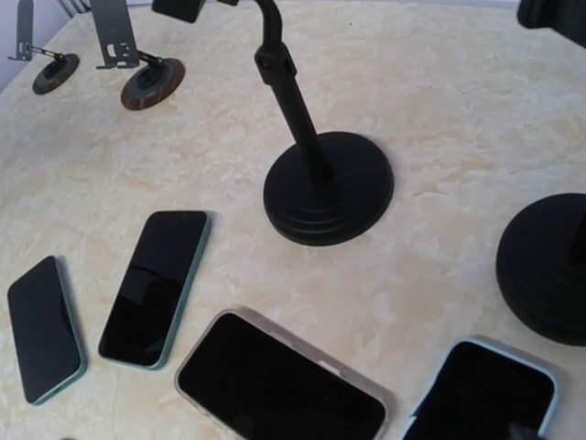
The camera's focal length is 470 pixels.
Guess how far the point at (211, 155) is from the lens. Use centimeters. Maybe 47.3 cm.
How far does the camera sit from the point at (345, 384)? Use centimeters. Depth: 29.4 cm.
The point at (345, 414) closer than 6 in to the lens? No.
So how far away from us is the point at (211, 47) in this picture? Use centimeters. Close to 59.4 cm.
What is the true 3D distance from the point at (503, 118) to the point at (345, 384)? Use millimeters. Around 262 mm, point to point.
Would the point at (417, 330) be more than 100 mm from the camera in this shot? Yes.
